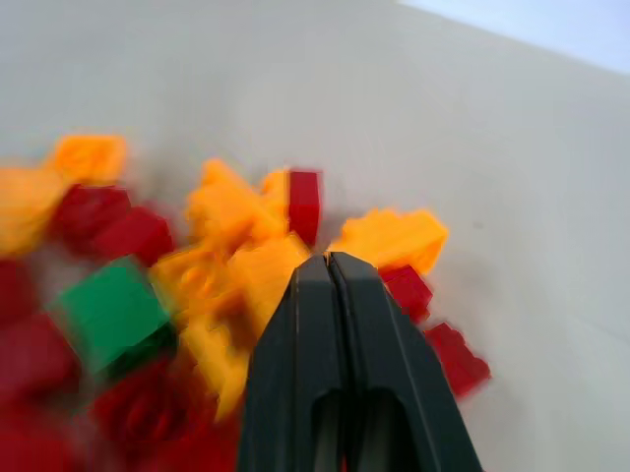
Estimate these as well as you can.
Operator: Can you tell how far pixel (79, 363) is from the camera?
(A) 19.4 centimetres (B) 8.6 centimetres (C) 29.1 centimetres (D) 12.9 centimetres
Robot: (D) 12.9 centimetres
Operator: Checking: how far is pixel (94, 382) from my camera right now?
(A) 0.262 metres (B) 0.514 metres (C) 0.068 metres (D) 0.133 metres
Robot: (D) 0.133 metres
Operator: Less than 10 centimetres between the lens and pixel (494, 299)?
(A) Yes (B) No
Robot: (B) No
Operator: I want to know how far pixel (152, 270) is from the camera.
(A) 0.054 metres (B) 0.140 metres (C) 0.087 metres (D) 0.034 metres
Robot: (B) 0.140 metres
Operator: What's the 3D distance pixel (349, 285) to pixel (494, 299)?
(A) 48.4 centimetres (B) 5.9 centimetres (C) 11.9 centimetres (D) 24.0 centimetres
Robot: (C) 11.9 centimetres
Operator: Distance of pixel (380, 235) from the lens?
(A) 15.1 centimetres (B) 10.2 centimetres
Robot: (A) 15.1 centimetres
